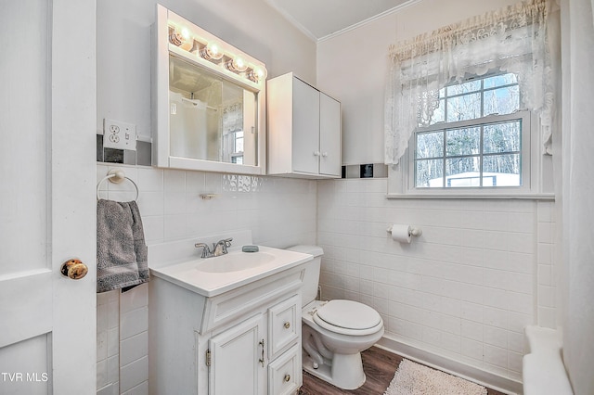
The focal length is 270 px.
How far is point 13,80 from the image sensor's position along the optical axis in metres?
0.65

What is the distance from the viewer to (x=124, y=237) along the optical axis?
1.08m

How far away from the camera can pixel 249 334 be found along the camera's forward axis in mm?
1198

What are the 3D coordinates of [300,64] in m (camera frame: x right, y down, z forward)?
(0.03, -1.09, 2.18)

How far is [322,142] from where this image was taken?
6.38 feet

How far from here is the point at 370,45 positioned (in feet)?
6.79

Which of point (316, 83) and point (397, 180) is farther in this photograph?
point (316, 83)

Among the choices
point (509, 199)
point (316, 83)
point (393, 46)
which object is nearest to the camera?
point (509, 199)

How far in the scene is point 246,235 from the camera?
1.70 metres

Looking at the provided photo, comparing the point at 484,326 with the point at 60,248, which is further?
the point at 484,326

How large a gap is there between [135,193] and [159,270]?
14.5 inches

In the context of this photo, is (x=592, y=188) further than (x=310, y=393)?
No

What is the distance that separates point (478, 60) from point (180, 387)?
231cm

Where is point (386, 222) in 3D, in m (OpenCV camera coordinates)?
(0.67, 0.19, 2.00)

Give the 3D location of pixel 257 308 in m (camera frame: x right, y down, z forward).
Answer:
(-0.18, 0.52, 1.24)

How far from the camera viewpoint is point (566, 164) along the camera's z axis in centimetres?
112

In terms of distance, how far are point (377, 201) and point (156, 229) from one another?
1506mm

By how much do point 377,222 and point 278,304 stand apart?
105cm

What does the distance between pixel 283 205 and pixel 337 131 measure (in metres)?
0.72

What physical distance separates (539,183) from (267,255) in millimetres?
1590

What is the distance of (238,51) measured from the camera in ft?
5.10

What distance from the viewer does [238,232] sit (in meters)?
1.66

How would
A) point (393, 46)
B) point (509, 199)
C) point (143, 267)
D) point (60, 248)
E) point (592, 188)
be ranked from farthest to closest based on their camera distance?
point (393, 46), point (509, 199), point (143, 267), point (592, 188), point (60, 248)
